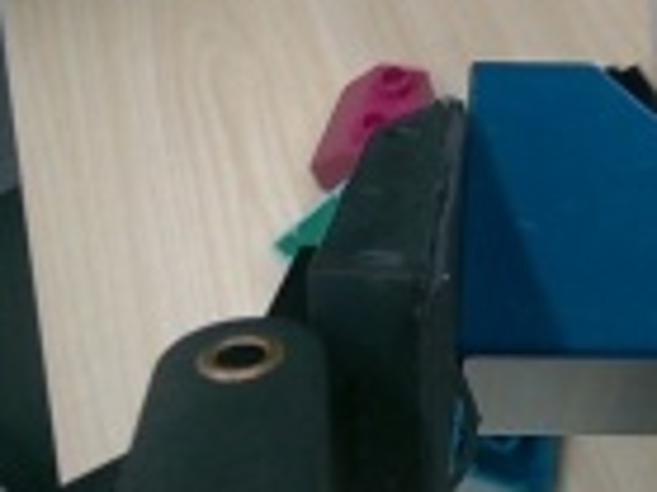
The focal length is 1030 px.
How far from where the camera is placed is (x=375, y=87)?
303 mm

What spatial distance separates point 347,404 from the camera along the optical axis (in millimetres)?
77

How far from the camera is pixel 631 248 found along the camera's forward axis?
95mm

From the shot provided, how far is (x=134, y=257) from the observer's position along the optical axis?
1.091ft

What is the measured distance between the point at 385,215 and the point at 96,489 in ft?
0.089

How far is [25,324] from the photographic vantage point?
0.412 metres

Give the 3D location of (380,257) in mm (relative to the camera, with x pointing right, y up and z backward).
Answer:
(4, -1, -74)

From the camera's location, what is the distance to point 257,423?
6.6 centimetres

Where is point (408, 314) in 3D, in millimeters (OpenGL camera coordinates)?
(6, -5, -73)

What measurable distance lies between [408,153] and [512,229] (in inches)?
0.59

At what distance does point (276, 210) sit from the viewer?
327 mm

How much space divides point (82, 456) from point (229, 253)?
68 mm

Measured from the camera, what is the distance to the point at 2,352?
15.99 inches

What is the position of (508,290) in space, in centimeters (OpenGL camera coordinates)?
(1.7, -0.4, -9.6)

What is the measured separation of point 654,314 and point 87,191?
0.917 ft

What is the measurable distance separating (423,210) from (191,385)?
23 millimetres

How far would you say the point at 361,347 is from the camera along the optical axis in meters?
0.075

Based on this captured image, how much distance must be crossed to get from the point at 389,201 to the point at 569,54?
0.850 feet
